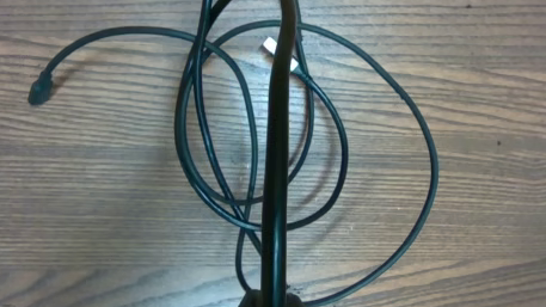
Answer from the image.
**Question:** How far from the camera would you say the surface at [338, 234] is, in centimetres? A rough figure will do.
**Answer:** roughly 31 centimetres

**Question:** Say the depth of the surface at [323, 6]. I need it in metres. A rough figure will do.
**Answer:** roughly 0.30 metres

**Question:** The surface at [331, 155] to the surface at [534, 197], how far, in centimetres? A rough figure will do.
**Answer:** roughly 19 centimetres

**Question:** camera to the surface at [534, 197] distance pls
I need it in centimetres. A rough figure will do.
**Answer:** roughly 34 centimetres

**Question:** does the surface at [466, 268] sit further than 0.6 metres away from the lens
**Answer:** no

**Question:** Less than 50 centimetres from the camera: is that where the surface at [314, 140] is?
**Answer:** yes

